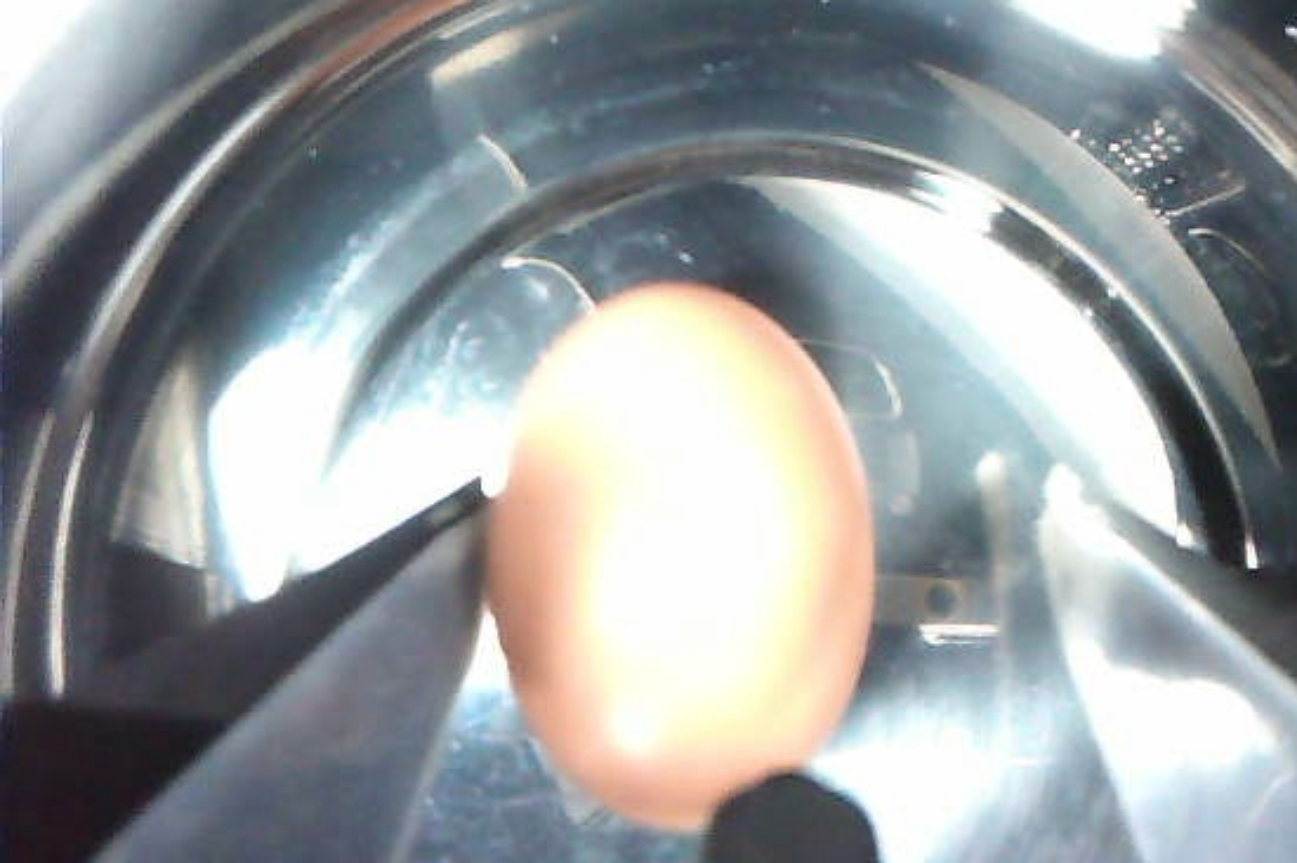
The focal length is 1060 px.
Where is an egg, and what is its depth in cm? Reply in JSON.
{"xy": [680, 545], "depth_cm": 9.6}
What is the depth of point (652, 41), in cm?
14.5
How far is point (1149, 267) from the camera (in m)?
0.159
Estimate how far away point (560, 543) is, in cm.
9.9
